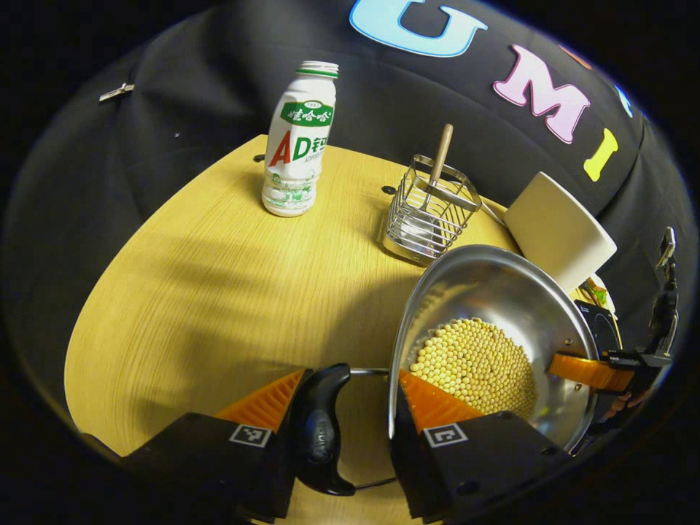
From the camera's viewpoint, the farther of the black side handle at [319, 423] and the wooden table at [210, 291] is the wooden table.
The distance from the camera to the surface at [318, 266] minus the distance to the surface at [285, 346] comes out to 62 mm.
In camera coordinates, the steel pot at [502, 291] has a depth of 220 mm.
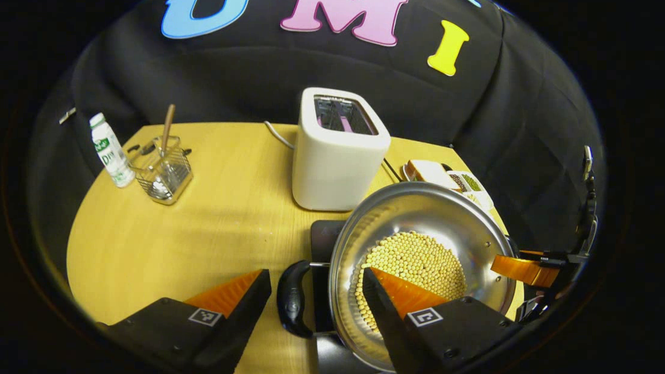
From the camera's viewpoint, the farther of the surface at [359, 316] and the induction cooktop at [326, 235] is the induction cooktop at [326, 235].
The distance from the camera to the surface at [206, 158] minus the distance to the surface at [274, 233] comes out to 82 mm.
In camera coordinates, the surface at [237, 164] has a depth of 383 mm.
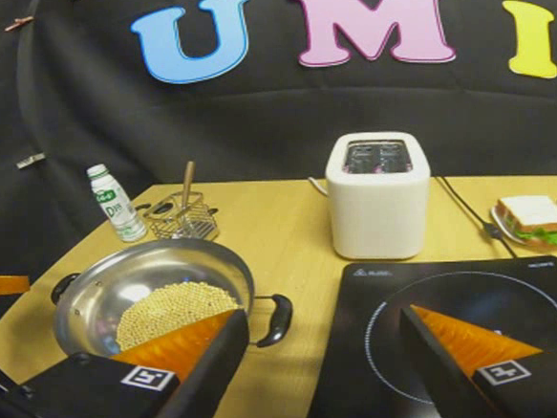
From the camera's viewpoint, the farther of the pot at [151, 299] and the cooktop at [389, 360] is the pot.
The distance from the camera to the surface at [345, 228] minus the distance to the toaster at [377, 193] comes out to 52 mm.
In camera coordinates, the sandwich at [536, 220] has a depth of 284 mm.
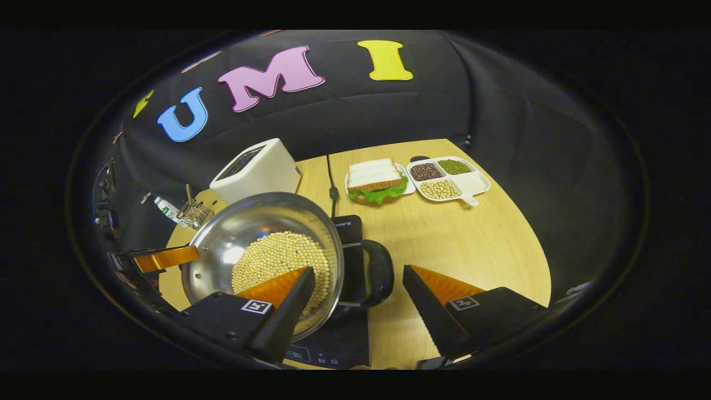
From the camera's viewpoint, the farther of the surface at [481, 234] and the plate at [410, 189] is the plate at [410, 189].
The distance from the camera to the surface at [223, 225] minus the distance to the surface at [359, 311] comes out to 51 mm.
In camera coordinates, the surface at [299, 126] has a depth of 509 mm.
